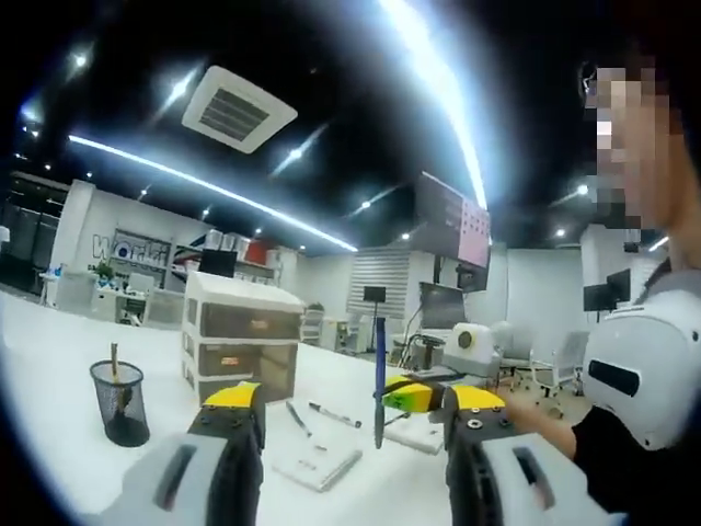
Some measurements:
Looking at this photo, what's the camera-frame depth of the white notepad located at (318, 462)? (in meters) 0.24 meters
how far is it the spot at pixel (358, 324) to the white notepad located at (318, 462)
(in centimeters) 468 centimeters
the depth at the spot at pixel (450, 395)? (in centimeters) 10 centimeters
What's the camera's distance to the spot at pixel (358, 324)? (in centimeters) 485 centimeters
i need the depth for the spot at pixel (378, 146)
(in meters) 2.43 meters
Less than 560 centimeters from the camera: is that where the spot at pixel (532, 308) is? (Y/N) Y
